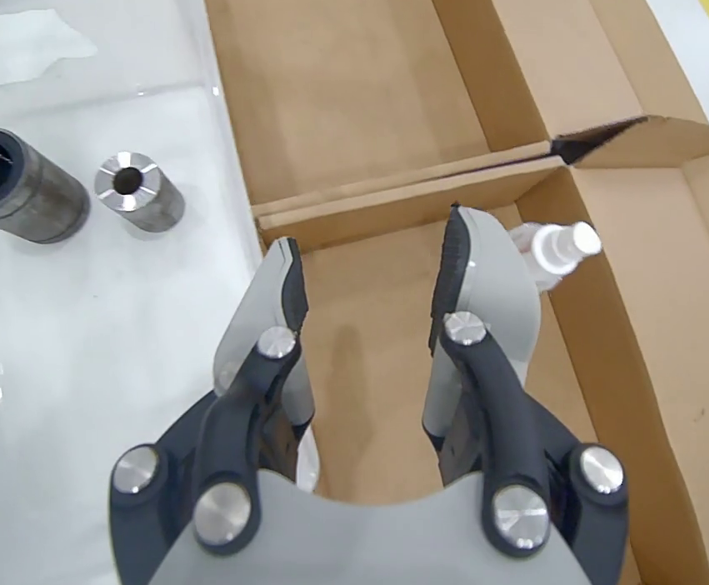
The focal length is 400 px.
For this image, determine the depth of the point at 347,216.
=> 24.8 centimetres
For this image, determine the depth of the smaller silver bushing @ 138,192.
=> 24.4 centimetres
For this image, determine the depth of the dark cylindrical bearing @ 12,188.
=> 21.7 centimetres
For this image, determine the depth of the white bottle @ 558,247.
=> 18.2 centimetres
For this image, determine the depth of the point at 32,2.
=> 20.6 centimetres
